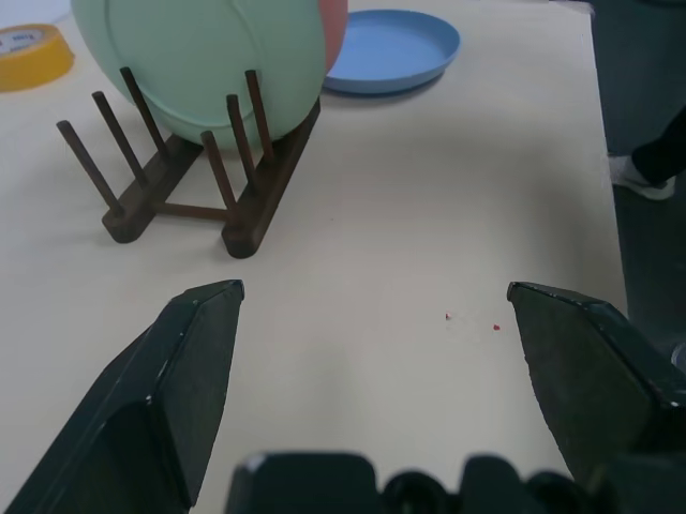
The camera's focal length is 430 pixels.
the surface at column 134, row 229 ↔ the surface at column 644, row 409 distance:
32 cm
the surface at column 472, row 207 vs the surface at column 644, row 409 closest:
the surface at column 644, row 409
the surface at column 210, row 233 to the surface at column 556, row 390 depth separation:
23 cm
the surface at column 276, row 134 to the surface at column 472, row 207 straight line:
16 cm
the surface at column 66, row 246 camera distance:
31 cm
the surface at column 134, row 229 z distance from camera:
31 cm
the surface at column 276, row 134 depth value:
34 cm
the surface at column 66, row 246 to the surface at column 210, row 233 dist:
11 cm
